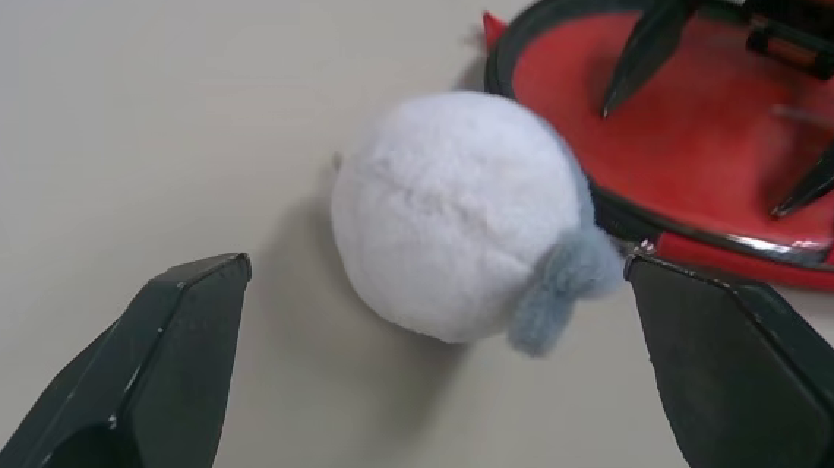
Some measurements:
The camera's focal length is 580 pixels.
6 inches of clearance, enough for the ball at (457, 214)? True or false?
True
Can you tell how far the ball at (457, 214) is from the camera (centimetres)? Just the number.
14.1
